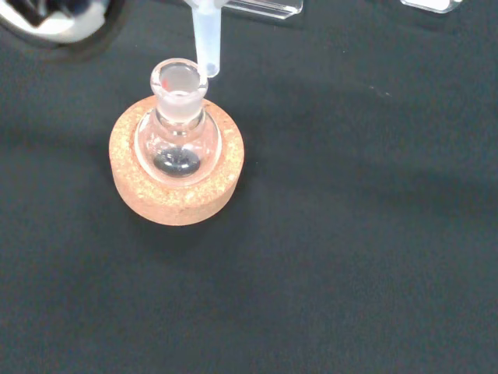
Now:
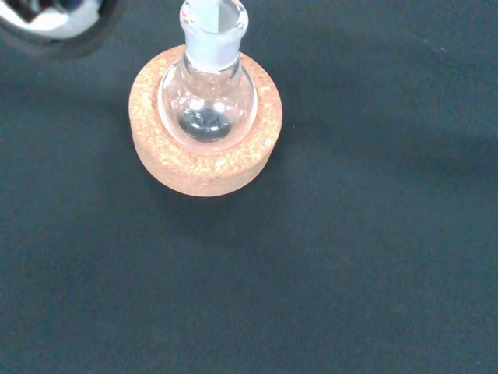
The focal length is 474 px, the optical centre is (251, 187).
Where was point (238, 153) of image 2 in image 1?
[205, 187]
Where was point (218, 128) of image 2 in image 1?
[187, 165]
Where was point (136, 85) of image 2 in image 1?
[116, 129]
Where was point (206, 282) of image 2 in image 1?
[178, 302]
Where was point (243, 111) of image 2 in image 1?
[210, 150]
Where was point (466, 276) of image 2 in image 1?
[409, 292]
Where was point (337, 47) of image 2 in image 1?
[294, 93]
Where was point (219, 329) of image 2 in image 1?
[190, 343]
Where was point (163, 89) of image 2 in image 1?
[139, 132]
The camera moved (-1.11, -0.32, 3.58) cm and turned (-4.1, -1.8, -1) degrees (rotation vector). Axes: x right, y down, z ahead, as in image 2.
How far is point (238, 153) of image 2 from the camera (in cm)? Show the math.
Match in image 1: (205, 187)
Lens distortion: small
Corrected for the turn = (205, 187) rotated by (4.1, 1.8, 1) degrees = (220, 152)
Shift in x = 220 - 238 = -18 px
Pixels from centre = 220 - 251 = -31 px
Depth = (focal length · move right - pixels from centre · move ahead) / shift = (474 · (-1.11) - (-31) · 3.58) / (-18) = (-526.14 - (-110.98)) / (-18) = -415.16 / (-18) = 23.1 cm
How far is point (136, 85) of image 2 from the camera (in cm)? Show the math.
Match in image 1: (116, 129)
Lens distortion: small
Corrected for the turn = (116, 129) rotated by (4.1, 1.8, 1) degrees = (132, 93)
Shift in y = 93 - 85 = 8 px, too small to triangulate
Depth ≈ 24.0 cm
